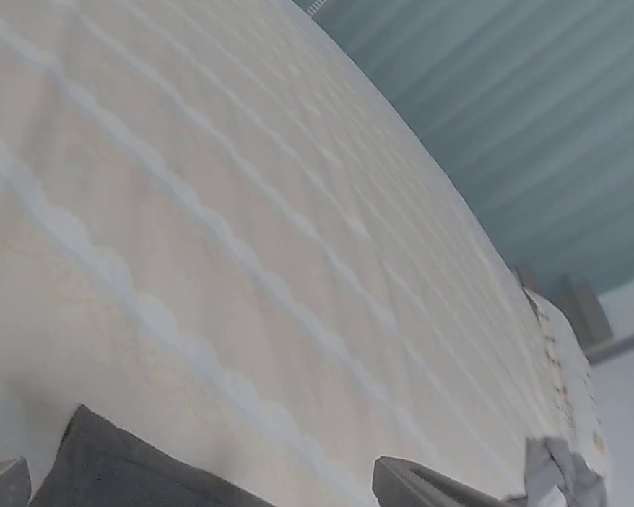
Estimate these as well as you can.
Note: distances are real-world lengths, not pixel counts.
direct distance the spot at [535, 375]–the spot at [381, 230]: 679 millimeters.
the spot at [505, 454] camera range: 463 millimeters.
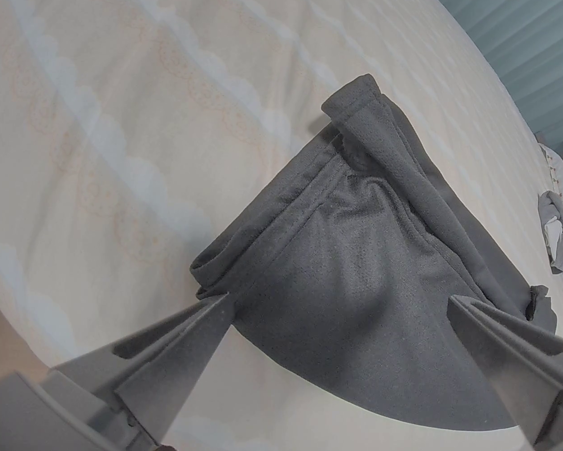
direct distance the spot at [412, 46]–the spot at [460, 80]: 167 millimeters.
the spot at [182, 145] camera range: 111 millimeters.
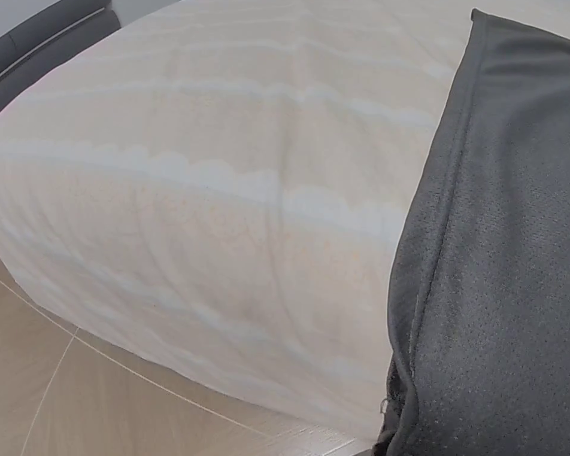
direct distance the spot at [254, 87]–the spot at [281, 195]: 102 millimeters.
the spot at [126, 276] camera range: 187 millimeters.
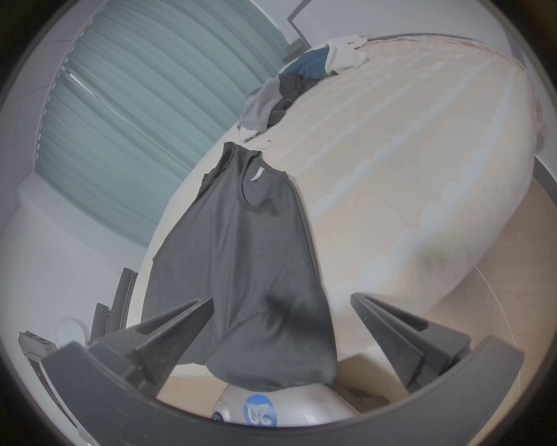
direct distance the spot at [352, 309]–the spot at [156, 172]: 2050 millimeters.
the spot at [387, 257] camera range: 88 millimeters.
